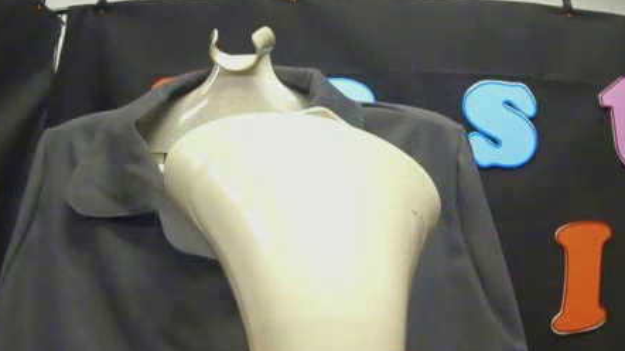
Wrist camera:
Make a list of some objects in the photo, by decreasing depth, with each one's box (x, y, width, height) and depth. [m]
1. blue letter s: [462, 81, 77, 87]; 1.135 m
2. orange letter I: [551, 221, 61, 114]; 0.992 m

